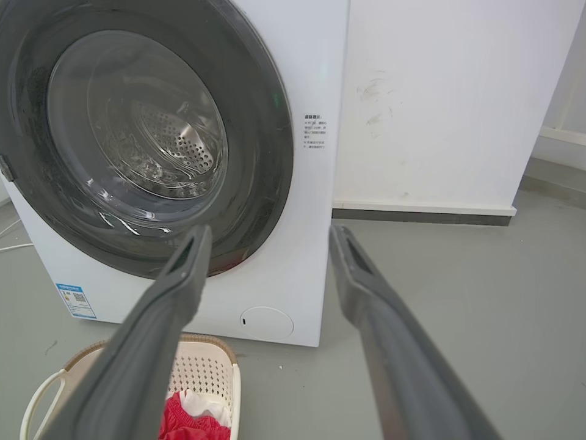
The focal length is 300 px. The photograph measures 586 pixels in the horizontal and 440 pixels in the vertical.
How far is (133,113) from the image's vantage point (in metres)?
0.48

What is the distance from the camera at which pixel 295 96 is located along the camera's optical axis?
40.2 centimetres

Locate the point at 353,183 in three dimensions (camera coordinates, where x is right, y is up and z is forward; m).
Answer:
(0.211, 0.132, 1.108)

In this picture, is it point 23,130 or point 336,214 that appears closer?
point 23,130

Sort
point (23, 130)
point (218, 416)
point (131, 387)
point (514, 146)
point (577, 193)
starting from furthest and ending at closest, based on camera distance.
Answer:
point (577, 193) > point (514, 146) > point (218, 416) > point (23, 130) > point (131, 387)

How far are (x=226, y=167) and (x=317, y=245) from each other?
203 millimetres

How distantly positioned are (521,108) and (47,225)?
1.30 m

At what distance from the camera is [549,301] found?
847 mm

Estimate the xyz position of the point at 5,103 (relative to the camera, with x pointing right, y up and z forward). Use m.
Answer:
(-0.439, 0.178, 0.405)

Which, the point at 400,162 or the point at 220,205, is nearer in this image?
the point at 220,205

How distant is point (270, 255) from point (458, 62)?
813 millimetres

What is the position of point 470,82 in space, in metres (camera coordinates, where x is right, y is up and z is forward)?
(0.521, 0.407, 0.924)

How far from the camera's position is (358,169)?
3.544 feet

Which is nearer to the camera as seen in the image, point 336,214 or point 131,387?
point 131,387

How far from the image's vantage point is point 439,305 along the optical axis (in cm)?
83.3

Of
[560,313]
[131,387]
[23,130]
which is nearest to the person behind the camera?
[131,387]

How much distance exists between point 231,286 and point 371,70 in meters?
0.76

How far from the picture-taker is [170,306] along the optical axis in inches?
3.08

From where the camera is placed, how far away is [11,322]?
725mm

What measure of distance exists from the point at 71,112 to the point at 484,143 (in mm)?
1126

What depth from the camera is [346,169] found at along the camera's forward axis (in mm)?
1081

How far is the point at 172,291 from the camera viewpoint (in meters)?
0.08

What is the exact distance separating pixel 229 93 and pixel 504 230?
1.15 meters
